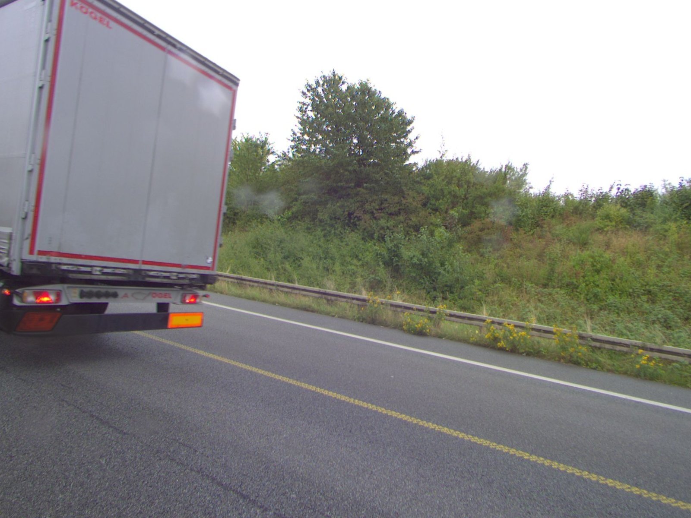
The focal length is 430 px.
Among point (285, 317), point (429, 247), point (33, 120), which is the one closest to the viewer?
point (33, 120)

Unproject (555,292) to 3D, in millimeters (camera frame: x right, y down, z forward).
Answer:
(7663, 1173, 15651)

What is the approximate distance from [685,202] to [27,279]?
22.5 m

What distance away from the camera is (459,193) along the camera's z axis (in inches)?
810

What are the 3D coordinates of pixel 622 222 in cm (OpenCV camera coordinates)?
(1201, -151, 1867)

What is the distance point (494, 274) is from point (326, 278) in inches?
272

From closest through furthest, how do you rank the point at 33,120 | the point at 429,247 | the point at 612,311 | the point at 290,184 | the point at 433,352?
the point at 33,120
the point at 433,352
the point at 612,311
the point at 429,247
the point at 290,184

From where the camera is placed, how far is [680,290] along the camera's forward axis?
1381 centimetres

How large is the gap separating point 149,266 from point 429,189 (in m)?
18.7

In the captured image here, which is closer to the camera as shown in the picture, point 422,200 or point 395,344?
point 395,344

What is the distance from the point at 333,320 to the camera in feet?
41.5

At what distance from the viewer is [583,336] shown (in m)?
10.7

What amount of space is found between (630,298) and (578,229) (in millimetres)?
4723

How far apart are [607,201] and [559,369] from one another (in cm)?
1422

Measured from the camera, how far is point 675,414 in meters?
6.57

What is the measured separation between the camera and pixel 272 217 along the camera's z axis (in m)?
24.7

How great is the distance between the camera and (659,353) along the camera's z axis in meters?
9.98

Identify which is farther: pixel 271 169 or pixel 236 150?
pixel 271 169

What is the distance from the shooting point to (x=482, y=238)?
65.0 ft

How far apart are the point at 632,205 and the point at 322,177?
1471cm

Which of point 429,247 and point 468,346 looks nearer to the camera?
point 468,346

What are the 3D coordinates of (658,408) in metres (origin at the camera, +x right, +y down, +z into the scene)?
(4.95, 2.28, 6.76)

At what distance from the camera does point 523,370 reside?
28.0 ft
